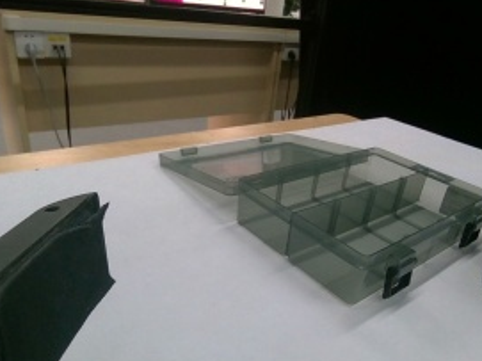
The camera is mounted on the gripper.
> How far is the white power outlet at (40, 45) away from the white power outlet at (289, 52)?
38.6 inches.
